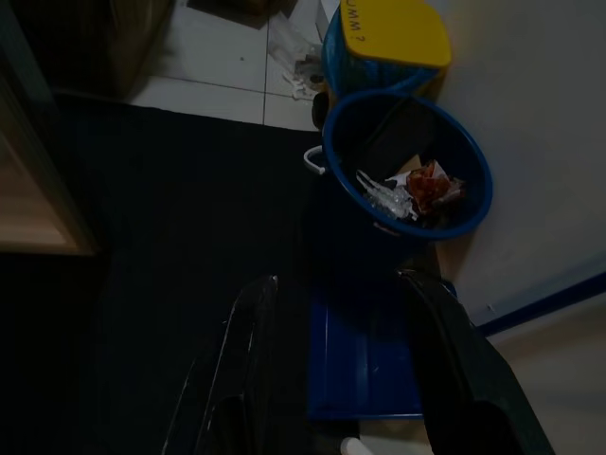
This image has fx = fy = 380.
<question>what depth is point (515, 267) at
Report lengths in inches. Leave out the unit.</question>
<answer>25.4</answer>
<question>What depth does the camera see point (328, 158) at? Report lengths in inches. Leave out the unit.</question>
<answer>25.7</answer>
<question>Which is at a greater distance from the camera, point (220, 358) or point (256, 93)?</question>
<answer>point (256, 93)</answer>
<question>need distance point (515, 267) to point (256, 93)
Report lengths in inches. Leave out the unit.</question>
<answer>32.4</answer>
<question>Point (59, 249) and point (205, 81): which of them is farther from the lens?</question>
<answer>point (205, 81)</answer>
